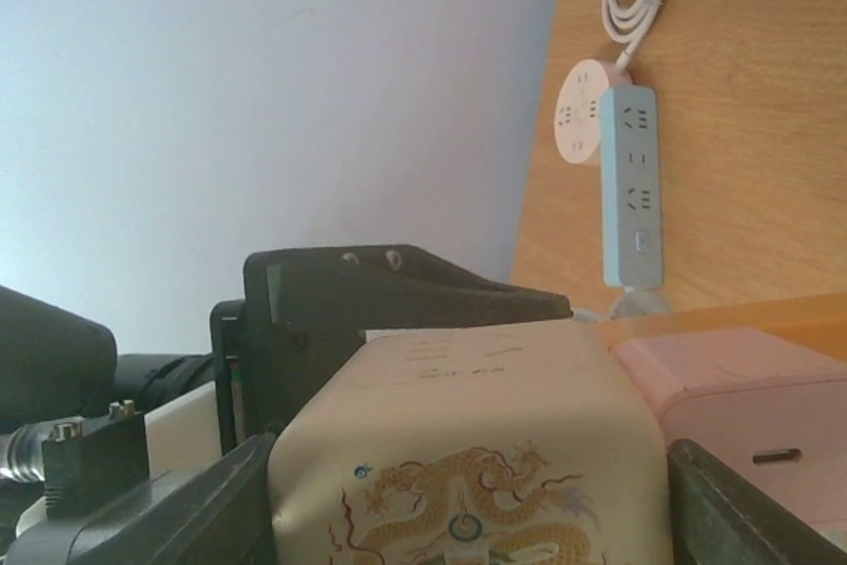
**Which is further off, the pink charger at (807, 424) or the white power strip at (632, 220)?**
The white power strip

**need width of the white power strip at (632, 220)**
5 cm

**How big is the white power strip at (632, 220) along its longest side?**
17 cm

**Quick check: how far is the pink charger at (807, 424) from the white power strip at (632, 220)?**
41 cm

